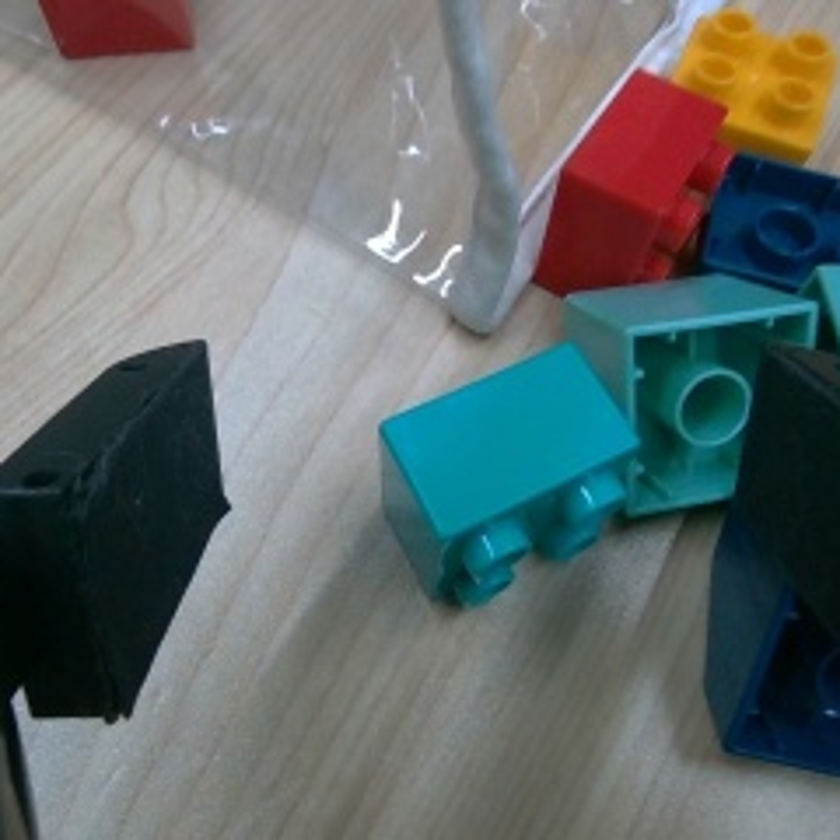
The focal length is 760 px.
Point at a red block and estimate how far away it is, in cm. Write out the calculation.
Pixel: (645, 166)
Edges: (565, 164), (695, 226)
Size in pixels = √((695 − 565)² + (226 − 164)²) = 144 px
True size ≈ 2.4 cm
Depth = focal length × true size ÷ size in pixels = 760 × 2.4 ÷ 144 = 12.7 cm
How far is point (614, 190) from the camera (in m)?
0.127
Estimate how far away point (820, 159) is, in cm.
17.6
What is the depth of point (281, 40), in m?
0.189
